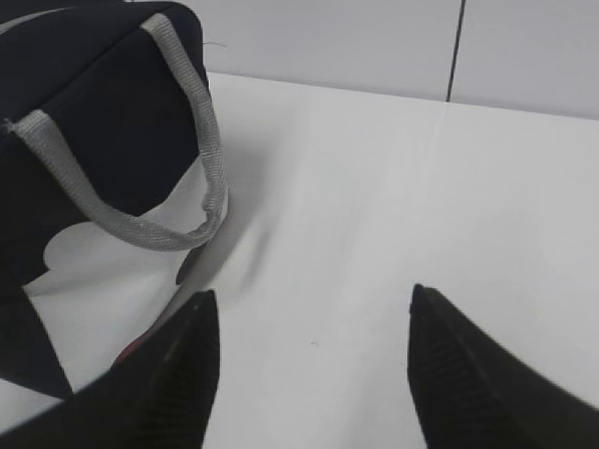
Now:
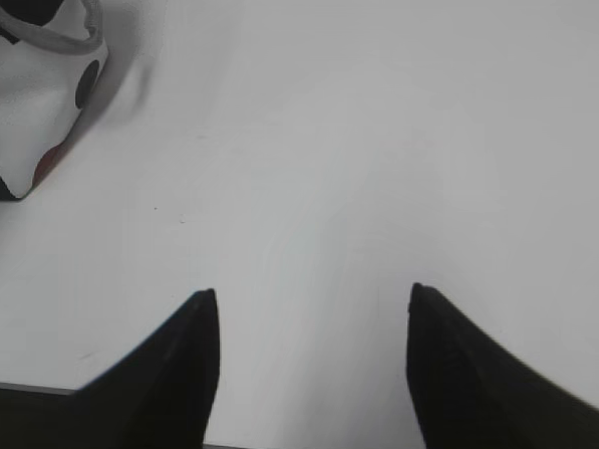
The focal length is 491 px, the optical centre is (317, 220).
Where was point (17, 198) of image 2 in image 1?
hidden
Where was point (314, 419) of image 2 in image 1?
out of view
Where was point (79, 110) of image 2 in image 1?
[178, 286]
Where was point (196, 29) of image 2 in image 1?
[327, 189]
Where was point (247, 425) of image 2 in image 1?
out of view
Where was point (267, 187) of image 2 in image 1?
[392, 448]
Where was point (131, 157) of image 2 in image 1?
[225, 359]
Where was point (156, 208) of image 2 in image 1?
out of view
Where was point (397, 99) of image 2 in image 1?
[587, 332]
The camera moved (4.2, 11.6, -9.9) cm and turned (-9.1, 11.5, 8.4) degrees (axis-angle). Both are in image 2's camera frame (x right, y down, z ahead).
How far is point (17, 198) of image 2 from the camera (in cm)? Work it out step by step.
Same point in image 1: hidden, so can't triangulate
Estimated depth ≈ 42.3 cm
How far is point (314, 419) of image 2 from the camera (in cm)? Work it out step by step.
Same point in image 1: out of view, so can't triangulate
Estimated depth ≈ 32.3 cm
